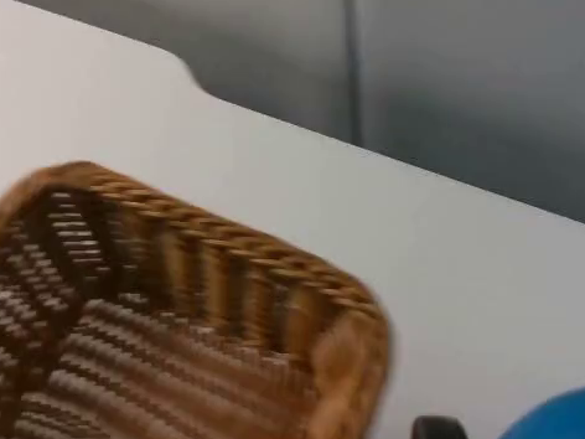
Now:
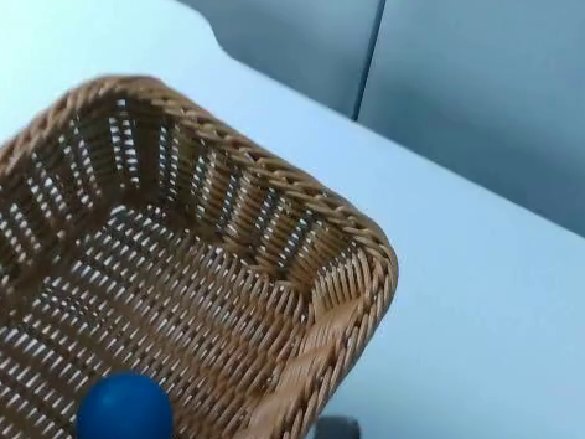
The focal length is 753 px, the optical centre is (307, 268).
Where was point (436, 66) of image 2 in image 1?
[424, 74]
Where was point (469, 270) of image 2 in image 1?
[485, 302]
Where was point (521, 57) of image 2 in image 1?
[512, 53]
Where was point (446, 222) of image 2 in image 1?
[454, 250]
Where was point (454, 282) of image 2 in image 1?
[469, 318]
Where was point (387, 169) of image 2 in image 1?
[383, 199]
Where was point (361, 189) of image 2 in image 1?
[356, 226]
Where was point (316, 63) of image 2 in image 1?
[301, 88]
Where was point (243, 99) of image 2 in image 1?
[221, 147]
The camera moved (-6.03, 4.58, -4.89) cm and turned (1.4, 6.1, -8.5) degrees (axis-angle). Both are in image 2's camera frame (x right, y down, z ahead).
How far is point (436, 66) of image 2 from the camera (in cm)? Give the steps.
Match in image 1: (424, 74)
Lens distortion: small
Without the rotation = (424, 74) rotated by (-1.4, -6.1, 8.5) degrees = (368, 109)
Disparity in x = 368 − 436 = -68 px
Pixels from centre = 368 − 307 = 61 px
Depth = (focal length × move right − pixels from centre × move ahead) / disparity = (753 × (-6.03) − 61 × (-4.89)) / (-68) = (-4540.59 − (-298.29)) / (-68) = -4242.3 / (-68) = 62.4 cm
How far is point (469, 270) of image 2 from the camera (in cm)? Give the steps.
Match in image 1: (485, 302)
Lens distortion: small
Without the rotation = (485, 302) rotated by (-1.4, -6.1, 8.5) degrees = (394, 339)
Disparity in x = 394 − 469 = -75 px
Pixels from centre = 394 − 307 = 87 px
Depth = (focal length × move right − pixels from centre × move ahead) / disparity = (753 × (-6.03) − 87 × (-4.89)) / (-75) = (-4540.59 − (-425.43)) / (-75) = -4115.16 / (-75) = 54.9 cm
